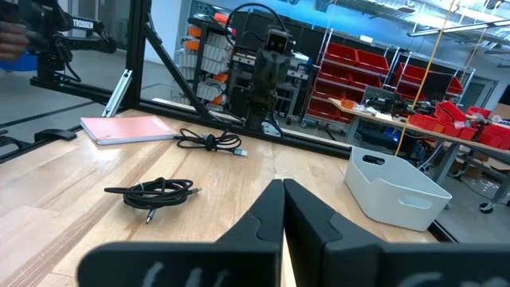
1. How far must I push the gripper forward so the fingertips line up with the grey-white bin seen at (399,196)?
Approximately 0.283 m.
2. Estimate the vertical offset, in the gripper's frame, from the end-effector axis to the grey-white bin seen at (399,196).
0.181 m down.
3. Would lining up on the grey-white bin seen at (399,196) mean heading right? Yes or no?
Yes.
